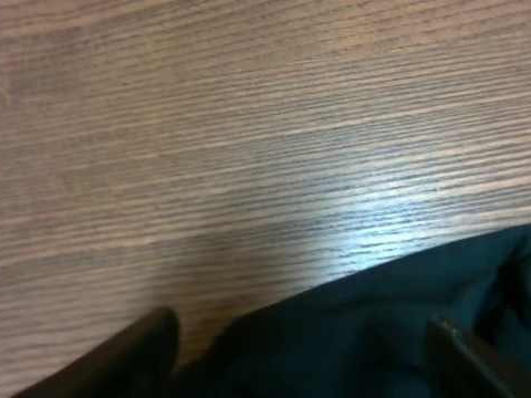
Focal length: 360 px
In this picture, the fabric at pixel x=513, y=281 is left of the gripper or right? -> Right.
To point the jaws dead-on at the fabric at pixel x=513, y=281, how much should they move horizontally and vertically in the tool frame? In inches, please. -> Right by 3.7 in, down by 1.2 in.
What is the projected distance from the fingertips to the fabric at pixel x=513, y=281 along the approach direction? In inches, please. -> Approx. 2.2 in.
